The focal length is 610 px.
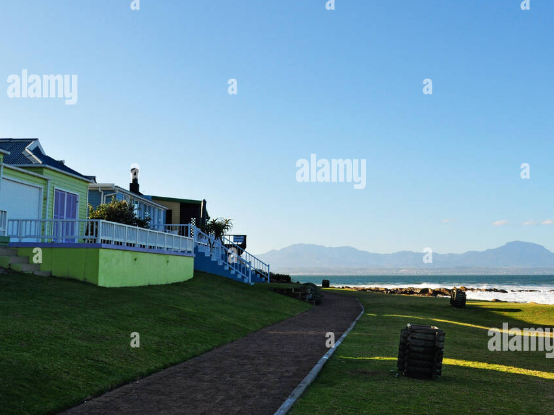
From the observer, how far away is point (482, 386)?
12.8 metres

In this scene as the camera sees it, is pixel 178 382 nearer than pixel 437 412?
No

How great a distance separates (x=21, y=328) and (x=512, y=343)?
59.5 ft

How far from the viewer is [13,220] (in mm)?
24856

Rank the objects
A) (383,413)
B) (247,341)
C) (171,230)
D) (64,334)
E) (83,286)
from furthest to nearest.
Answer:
(171,230) → (83,286) → (247,341) → (64,334) → (383,413)

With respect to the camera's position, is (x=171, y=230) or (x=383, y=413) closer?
(x=383, y=413)

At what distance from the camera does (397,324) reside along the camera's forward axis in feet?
86.4

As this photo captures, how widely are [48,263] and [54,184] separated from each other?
30.6 feet

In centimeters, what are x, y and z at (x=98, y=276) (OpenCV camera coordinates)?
(-676, 265, 2383)

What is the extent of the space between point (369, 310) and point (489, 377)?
20.8 metres

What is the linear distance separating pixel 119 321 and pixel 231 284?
18592 millimetres

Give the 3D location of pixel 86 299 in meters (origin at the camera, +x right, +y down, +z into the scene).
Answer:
(-6.09, 2.96, 20.12)

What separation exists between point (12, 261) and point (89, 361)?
1244cm

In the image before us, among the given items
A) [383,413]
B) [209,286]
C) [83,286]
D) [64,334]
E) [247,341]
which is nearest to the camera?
[383,413]

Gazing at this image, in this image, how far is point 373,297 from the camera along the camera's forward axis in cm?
4698

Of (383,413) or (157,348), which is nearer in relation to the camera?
(383,413)

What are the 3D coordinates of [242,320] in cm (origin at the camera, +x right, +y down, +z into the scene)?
(-131, 436, 2358)

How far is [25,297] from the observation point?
18290mm

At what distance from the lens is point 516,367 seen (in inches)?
653

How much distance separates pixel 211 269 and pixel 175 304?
16.6 meters

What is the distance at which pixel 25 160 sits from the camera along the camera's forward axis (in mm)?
31769

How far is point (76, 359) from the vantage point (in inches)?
506

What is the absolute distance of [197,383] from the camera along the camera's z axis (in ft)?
40.2
